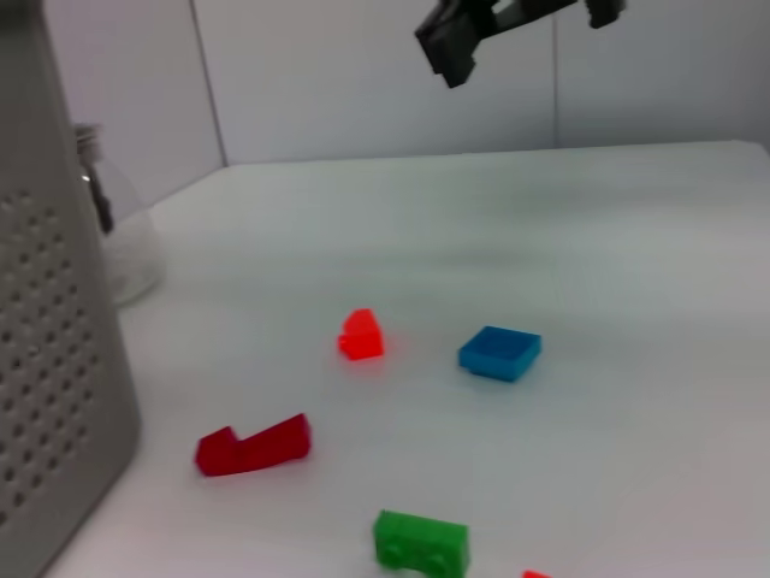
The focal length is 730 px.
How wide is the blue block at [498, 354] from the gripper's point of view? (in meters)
0.035
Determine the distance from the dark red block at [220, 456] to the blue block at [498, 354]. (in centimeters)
14.0
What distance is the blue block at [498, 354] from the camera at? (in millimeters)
358
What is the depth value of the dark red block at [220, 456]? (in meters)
0.312
